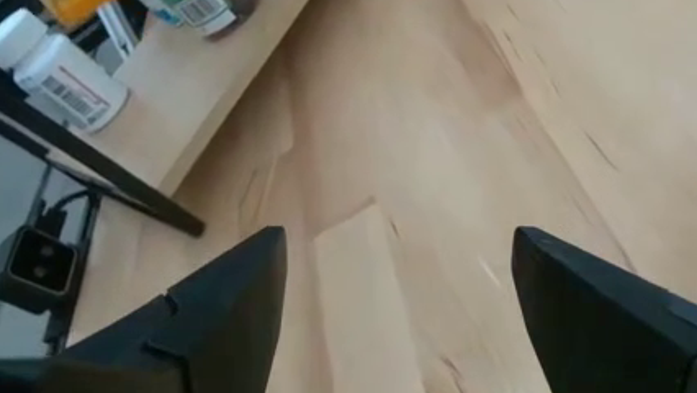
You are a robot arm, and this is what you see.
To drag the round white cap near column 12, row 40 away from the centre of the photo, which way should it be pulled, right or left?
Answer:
left
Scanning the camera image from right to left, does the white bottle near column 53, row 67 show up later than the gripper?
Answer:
yes
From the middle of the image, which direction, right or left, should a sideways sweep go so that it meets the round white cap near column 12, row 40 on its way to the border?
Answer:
left
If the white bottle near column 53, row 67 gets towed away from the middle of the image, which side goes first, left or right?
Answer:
left
